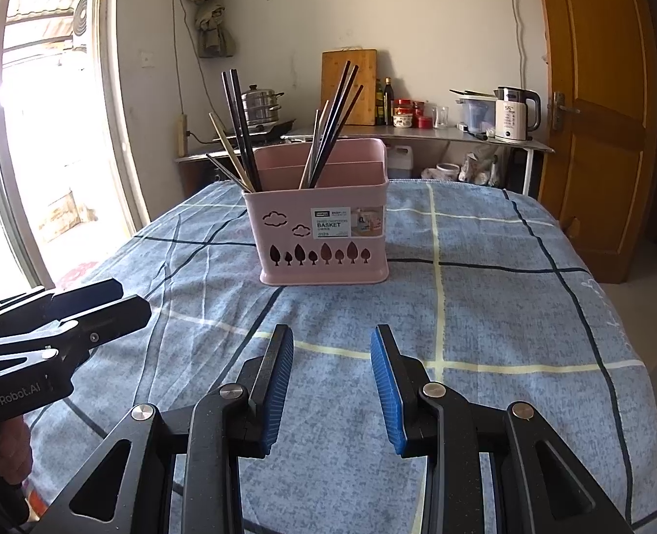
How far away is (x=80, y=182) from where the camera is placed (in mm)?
2526

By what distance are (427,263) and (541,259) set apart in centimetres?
16.1

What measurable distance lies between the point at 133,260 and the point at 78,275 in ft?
7.160

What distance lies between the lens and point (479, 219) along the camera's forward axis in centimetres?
43.4

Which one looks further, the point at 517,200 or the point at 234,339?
the point at 517,200

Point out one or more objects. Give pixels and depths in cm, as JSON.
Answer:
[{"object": "white kettle", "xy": [515, 120], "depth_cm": 92.5}]

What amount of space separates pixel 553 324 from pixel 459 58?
5.127 ft

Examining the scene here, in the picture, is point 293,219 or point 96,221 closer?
point 293,219

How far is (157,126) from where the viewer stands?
1.217 m

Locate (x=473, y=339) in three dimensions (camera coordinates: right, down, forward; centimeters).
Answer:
(12.5, 6.4, 23.4)

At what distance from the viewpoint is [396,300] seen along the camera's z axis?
28.8cm

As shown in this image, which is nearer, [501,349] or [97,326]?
[97,326]

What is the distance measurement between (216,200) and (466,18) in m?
1.566

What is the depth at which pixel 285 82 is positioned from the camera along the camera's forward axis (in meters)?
1.503

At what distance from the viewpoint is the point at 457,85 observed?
1.264 meters

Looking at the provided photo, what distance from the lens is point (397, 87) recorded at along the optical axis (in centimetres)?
136.9

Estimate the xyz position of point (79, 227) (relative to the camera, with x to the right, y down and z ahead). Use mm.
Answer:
(-3136, -473, 2784)

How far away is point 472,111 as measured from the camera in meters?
1.153
